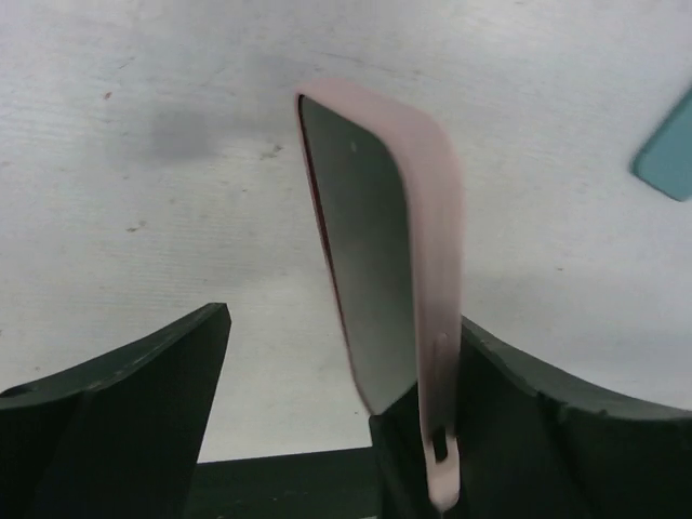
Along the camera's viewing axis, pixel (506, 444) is 3.2 inches out.
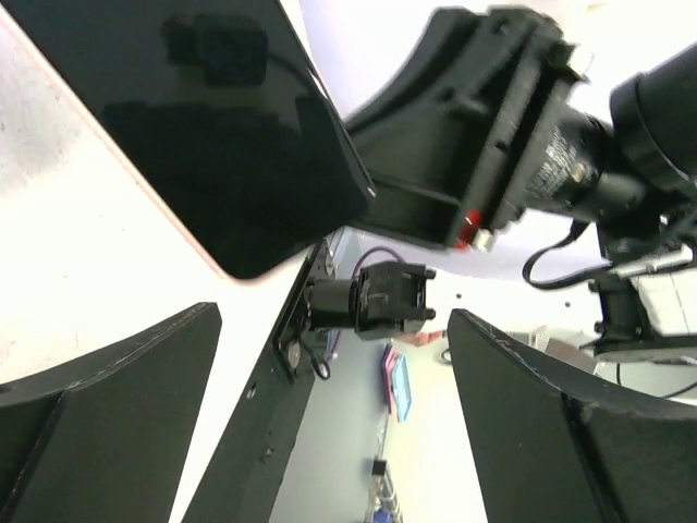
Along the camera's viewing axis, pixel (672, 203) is 8.3 inches out.
